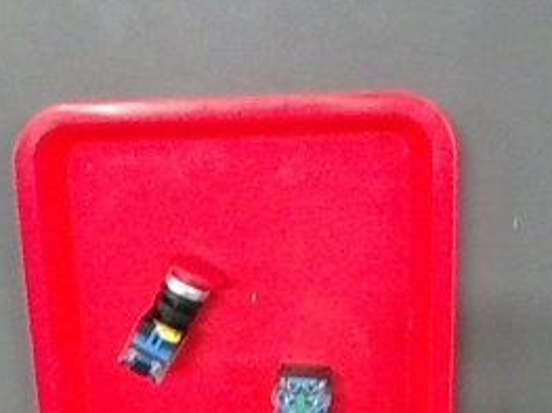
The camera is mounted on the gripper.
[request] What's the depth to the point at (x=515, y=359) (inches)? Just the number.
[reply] 20.2
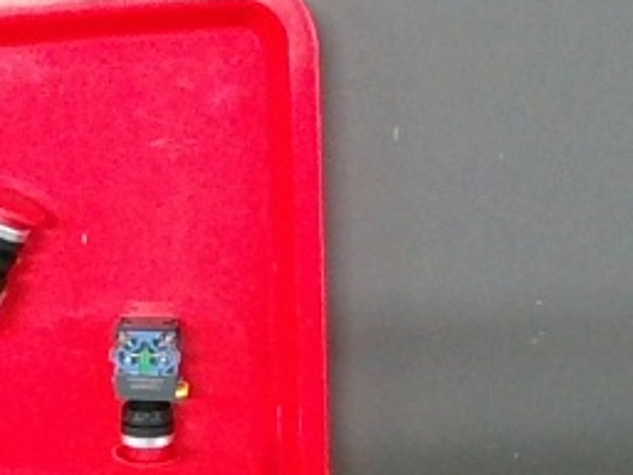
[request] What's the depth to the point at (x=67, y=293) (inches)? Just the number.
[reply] 20.0
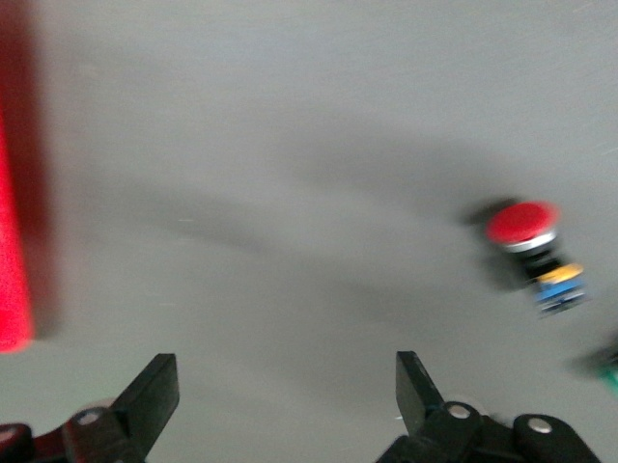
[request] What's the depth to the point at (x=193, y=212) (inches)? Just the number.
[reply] 11.1
